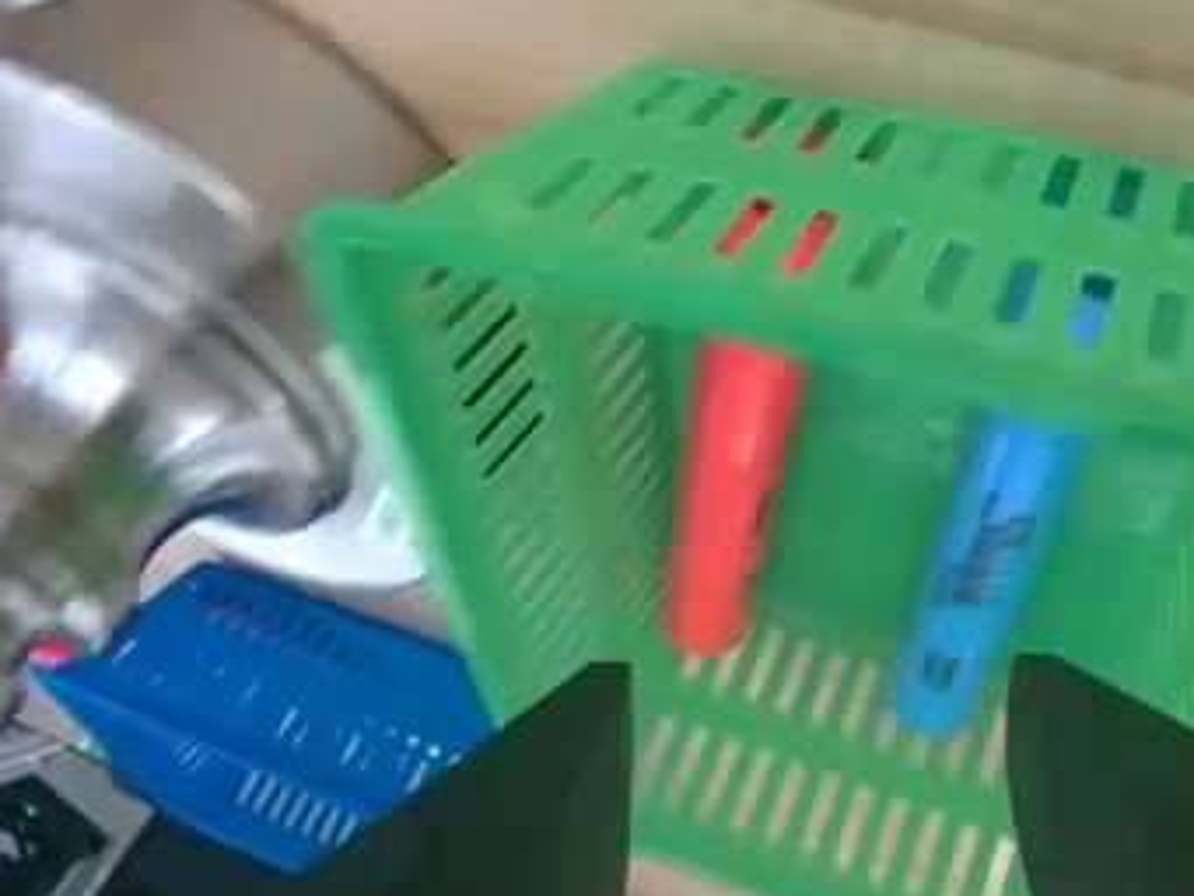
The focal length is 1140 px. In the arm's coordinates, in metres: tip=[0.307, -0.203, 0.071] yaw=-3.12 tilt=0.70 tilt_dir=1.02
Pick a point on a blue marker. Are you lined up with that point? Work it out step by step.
Blue marker: at (982, 575)
Going straight down, the gripper lands at: (1034, 239)
Error right in the image ≈ 0.008 m, ignoring height (the point only appears left of the landing spot because of the viewpoint)
Error up in the image ≈ -0.048 m
Image right, in the arm's axes = (cos(yaw), sin(yaw)) = (cos(-3.12), sin(-3.12)) = (-1.000, -0.022)
Image up, in the arm's axes = (-sin(yaw), cos(yaw)) = (0.022, -1.000)
Move = error right · image right + error up · image up = 0.008 · (-1.000, -0.022) + (-0.048) · (0.022, -1.000) = (-0.009, 0.048) m
Goal = tip + move = (0.307, -0.203) + (-0.009, 0.048) = (0.298, -0.155) m
Distance to move = √((-0.009)² + 0.048²) = 0.049 m
Lined up (within 0.02 m)? 0.049 ≥ 0.02, so no
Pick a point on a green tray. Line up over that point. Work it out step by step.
Green tray: at (1010, 400)
Going straight down, the gripper lands at: (1034, 239)
Error right in the image ≈ 0.008 m, ignoring height (the point only appears left of the landing spot because of the viewpoint)
Error up in the image ≈ 0.028 m, ignoring height (the point only appears below the landing spot because of the viewpoint)
Image right, in the arm's axes = (cos(yaw), sin(yaw)) = (cos(-3.12), sin(-3.12)) = (-1.000, -0.022)
Image up, in the arm's axes = (-sin(yaw), cos(yaw)) = (0.022, -1.000)
Move = error right · image right + error up · image up = 0.008 · (-1.000, -0.022) + 0.028 · (0.022, -1.000) = (-0.007, -0.028) m
Goal = tip + move = (0.307, -0.203) + (-0.007, -0.028) = (0.300, -0.231) m
Distance to move = √((-0.007)² + (-0.028)²) = 0.029 m
Lined up before the move (within 0.02 m)? 0.029 ≥ 0.02, so no
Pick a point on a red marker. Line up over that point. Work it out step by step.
Red marker: at (730, 502)
Going straight down, the gripper lands at: (1034, 239)
Error right in the image ≈ -0.033 m
Error up in the image ≈ -0.049 m
Image right, in the arm's axes = (cos(yaw), sin(yaw)) = (cos(-3.12), sin(-3.12)) = (-1.000, -0.022)
Image up, in the arm's axes = (-sin(yaw), cos(yaw)) = (0.022, -1.000)
Move = error right · image right + error up · image up = -0.033 · (-1.000, -0.022) + (-0.049) · (0.022, -1.000) = (0.032, 0.050) m
Goal = tip + move = (0.307, -0.203) + (0.032, 0.050) = (0.339, -0.153) m
Distance to move = √(0.032² + 0.050²) = 0.059 m
Lined up before the move (within 0.02 m)? 0.059 ≥ 0.02, so no
